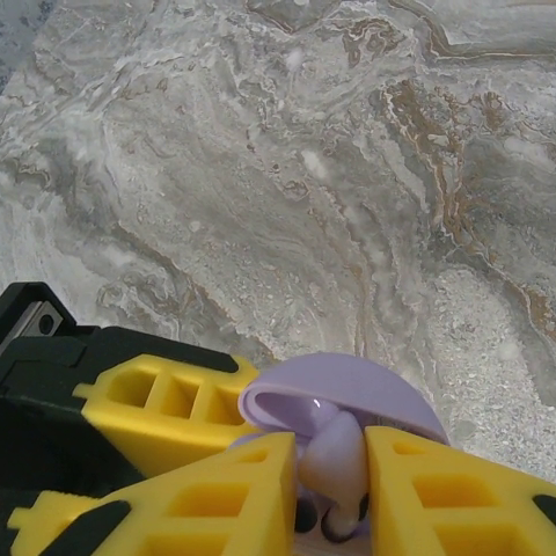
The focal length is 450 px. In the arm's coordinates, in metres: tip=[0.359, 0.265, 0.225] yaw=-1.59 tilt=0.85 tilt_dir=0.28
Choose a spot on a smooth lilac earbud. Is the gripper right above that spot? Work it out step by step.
Smooth lilac earbud: at (331, 466)
Going straight down, the gripper lands at: (330, 449)
Error right in the image ≈ 0.002 m
Error up in the image ≈ -0.003 m
Image right, in the arm's axes = (cos(yaw), sin(yaw)) = (cos(-1.59), sin(-1.59)) = (-0.019, -1.000)
Image up, in the arm's axes = (-sin(yaw), cos(yaw)) = (1.000, -0.019)
Move = error right × image right + error up × image up = 0.002 × (-0.019, -1.000) + (-0.003) × (1.000, -0.019) = (-0.003, -0.002) m
Target = tip + move = (0.359, 0.265) + (-0.003, -0.002) = (0.356, 0.263) m
Distance to move = √((-0.003)² + (-0.002)²) = 0.004 m
Lined up (within 0.02 m)? 0.004 < 0.02, so yes
